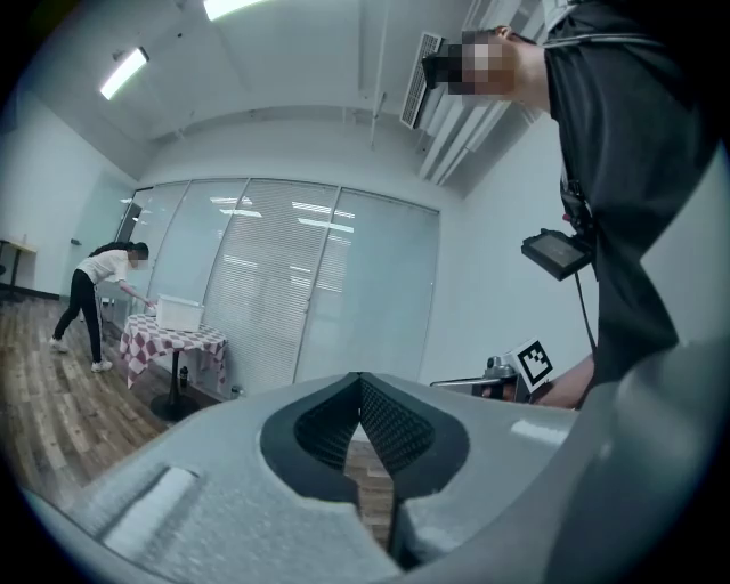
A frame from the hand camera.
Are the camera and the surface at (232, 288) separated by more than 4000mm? Nope.
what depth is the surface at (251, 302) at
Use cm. 143.9
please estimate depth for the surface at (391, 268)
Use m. 1.568
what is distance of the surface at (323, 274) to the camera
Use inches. 60.0
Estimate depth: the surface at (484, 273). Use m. 1.264
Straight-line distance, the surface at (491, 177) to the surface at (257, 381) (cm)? 292.8
